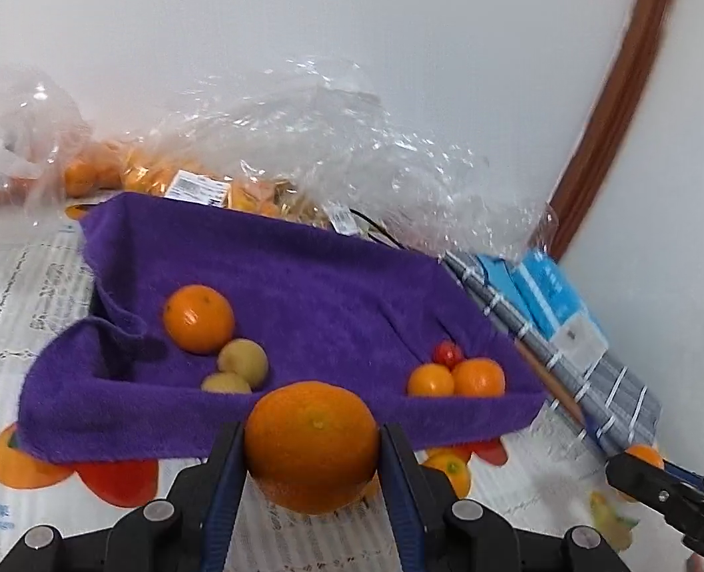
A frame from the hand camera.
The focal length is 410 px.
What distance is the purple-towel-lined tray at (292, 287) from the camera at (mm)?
about 333 mm
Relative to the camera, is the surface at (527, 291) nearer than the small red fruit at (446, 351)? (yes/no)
no
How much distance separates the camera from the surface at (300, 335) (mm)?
about 282 mm
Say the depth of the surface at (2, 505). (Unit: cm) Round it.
about 10 cm
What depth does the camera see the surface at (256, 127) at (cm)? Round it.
about 43 cm
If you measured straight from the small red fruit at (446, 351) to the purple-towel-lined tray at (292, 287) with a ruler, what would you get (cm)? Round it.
about 14 cm
